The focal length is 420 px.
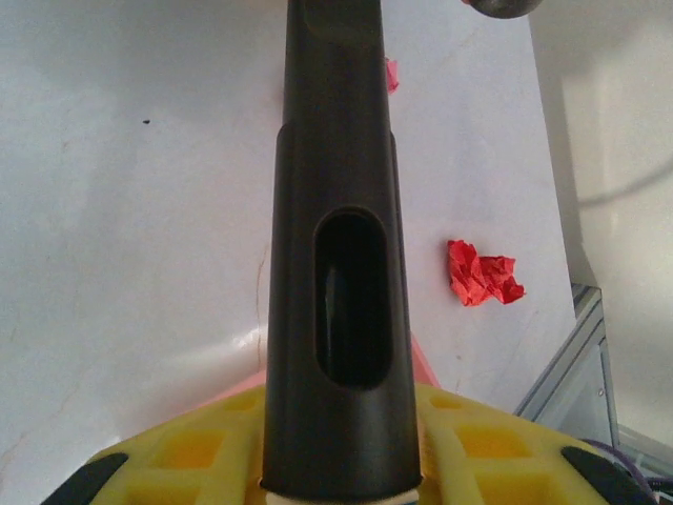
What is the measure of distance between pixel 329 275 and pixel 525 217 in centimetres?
32.1

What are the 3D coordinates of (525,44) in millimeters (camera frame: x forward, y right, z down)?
(321, 147, -162)

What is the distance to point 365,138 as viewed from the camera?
0.07 metres

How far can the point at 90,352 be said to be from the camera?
0.536 feet

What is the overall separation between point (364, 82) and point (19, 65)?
13.1 cm

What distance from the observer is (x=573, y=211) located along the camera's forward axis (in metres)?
0.45

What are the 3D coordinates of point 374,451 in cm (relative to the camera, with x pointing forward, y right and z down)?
(6.2, 0.6, 3.0)

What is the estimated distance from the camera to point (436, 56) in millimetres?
262

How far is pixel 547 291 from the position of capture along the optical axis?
396 millimetres

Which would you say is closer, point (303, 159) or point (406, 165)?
point (303, 159)

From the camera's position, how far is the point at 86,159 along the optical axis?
0.505ft

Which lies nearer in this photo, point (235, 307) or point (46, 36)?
point (46, 36)

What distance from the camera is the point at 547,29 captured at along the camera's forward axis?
376mm

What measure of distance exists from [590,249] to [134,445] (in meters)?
0.51

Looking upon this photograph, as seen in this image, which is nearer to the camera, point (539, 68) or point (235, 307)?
point (235, 307)

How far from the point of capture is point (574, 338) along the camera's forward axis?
1.495 ft

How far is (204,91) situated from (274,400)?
15.2cm

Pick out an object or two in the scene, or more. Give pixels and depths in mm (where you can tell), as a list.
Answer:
- crumpled red scrap (483,273): 291 mm
- smaller pinkish-red scrap (391,75)
